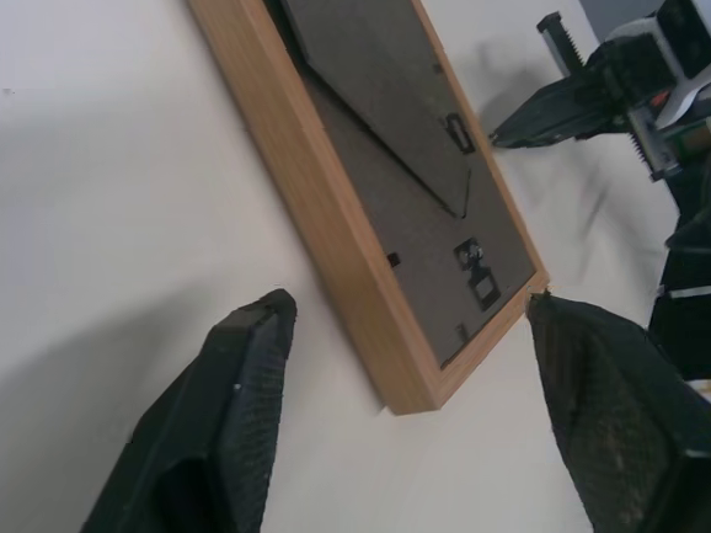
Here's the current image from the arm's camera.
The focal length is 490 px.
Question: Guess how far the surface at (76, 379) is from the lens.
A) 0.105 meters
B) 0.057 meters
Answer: A)

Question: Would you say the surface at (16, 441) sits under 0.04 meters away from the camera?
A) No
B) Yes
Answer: A)

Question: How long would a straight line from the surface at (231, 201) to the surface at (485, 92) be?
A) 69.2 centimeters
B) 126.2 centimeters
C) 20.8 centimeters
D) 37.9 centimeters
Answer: C)

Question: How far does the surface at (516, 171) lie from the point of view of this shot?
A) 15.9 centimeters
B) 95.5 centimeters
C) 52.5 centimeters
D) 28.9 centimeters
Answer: D)

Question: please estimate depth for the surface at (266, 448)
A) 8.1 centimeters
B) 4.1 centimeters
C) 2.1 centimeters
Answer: A)

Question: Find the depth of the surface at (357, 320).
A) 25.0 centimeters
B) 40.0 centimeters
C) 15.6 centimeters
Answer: C)

